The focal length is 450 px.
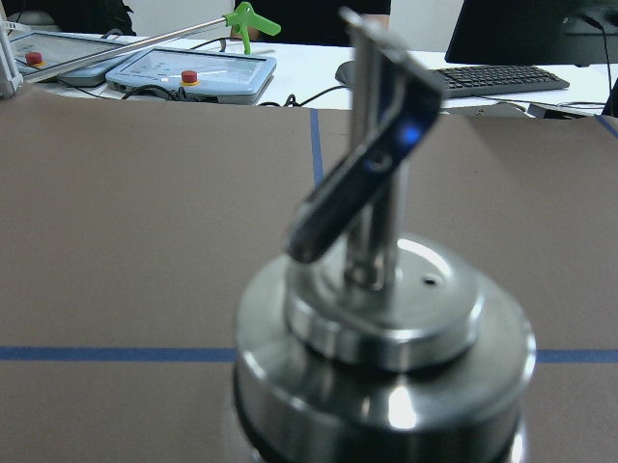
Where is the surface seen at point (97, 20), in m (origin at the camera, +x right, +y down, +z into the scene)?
(-0.620, -0.609, 1.294)

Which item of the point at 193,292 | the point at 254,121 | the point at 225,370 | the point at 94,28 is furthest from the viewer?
the point at 94,28

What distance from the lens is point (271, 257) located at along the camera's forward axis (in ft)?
1.168

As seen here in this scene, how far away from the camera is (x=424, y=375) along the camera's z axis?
13.7cm

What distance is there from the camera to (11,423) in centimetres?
23.5

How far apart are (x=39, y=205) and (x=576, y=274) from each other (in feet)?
1.502

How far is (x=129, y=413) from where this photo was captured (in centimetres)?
24.4

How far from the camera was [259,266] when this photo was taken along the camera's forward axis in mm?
346

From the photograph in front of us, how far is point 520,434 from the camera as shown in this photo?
246 mm

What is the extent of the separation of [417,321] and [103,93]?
2.869 feet

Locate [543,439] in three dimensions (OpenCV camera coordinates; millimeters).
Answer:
(130, 117, 248)

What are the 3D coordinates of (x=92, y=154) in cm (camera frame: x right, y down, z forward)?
(-22.6, -7.8, 46.3)

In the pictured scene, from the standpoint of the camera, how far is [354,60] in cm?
13.0

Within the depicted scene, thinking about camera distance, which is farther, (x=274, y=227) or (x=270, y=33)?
(x=270, y=33)

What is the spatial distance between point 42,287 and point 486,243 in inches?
13.79

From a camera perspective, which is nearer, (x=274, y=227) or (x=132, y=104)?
(x=274, y=227)

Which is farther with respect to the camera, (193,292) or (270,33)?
(270,33)

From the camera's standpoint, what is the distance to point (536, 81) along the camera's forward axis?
102.3 centimetres

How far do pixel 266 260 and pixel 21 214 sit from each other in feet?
0.703

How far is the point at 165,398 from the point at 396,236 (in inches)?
7.07

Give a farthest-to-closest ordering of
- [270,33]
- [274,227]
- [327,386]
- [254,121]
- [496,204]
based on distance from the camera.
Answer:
[270,33] > [254,121] > [496,204] > [274,227] > [327,386]

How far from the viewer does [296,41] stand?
51.77 inches

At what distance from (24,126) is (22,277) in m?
0.261
